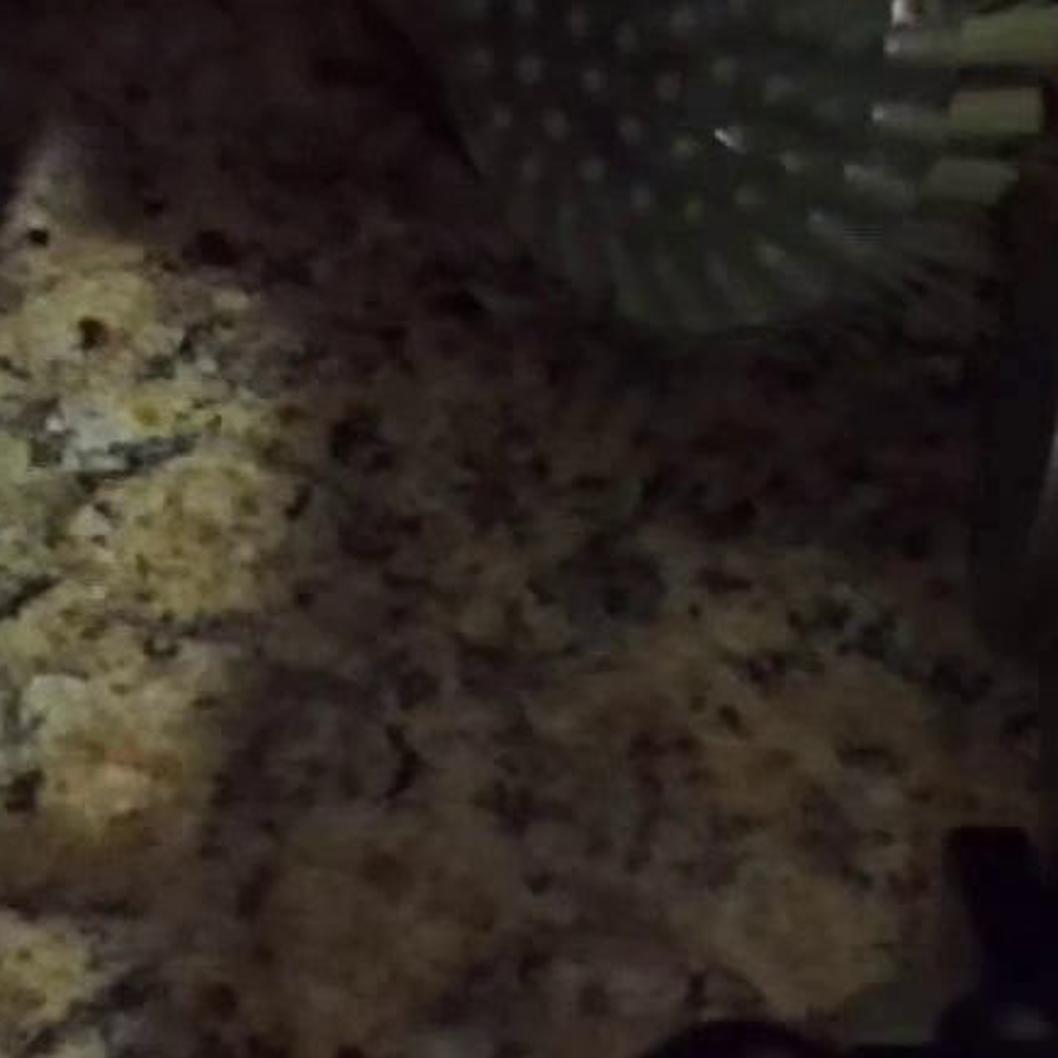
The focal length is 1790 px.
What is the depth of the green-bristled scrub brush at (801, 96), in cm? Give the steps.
True size ≈ 6.2 cm
Edges: (458, 96), (1042, 96)
Size in pixels = 1042 - 458 = 584 px
Distance from the camera = focal length * true size / size in pixels = 1790 * 6.2 / 584 = 19.0 cm
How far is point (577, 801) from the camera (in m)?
0.207
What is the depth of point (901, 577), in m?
0.230
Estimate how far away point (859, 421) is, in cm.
24.1
